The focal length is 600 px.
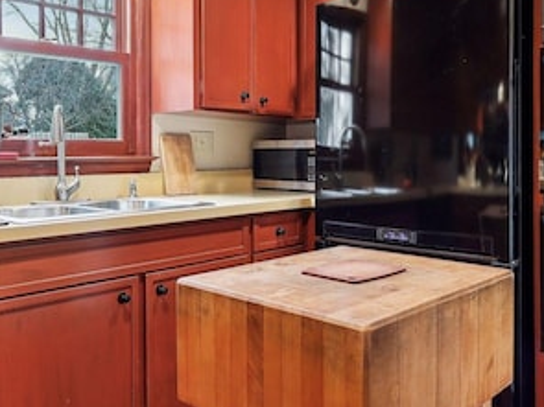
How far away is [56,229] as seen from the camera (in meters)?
1.78

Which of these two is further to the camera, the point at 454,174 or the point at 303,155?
the point at 303,155

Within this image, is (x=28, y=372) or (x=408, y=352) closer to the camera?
(x=408, y=352)

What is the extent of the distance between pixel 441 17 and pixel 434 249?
845mm

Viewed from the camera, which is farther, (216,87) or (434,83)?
(216,87)

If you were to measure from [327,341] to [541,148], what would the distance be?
1.39 m

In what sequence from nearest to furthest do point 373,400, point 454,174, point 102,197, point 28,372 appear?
point 373,400
point 28,372
point 454,174
point 102,197

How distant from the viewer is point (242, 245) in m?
2.47

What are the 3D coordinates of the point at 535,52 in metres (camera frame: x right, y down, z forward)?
(0.91, -0.53, 2.15)

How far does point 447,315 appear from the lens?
1.30 metres

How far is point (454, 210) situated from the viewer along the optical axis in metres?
2.24

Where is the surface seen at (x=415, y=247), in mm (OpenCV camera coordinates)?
(528, 156, 2347)

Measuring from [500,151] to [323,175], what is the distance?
74 centimetres

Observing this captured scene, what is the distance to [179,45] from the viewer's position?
2.70 meters

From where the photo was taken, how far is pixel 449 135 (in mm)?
2210

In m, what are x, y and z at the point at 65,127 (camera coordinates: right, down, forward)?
(-0.92, -0.33, 2.54)

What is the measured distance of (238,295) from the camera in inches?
49.8

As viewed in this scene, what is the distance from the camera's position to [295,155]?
10.3 ft

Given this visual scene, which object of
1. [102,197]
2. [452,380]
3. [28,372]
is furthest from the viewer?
[102,197]

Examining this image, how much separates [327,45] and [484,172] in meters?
0.84

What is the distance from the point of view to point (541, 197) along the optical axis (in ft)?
7.17

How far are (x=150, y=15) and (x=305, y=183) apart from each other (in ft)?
3.78

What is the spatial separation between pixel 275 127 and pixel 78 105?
4.26 feet
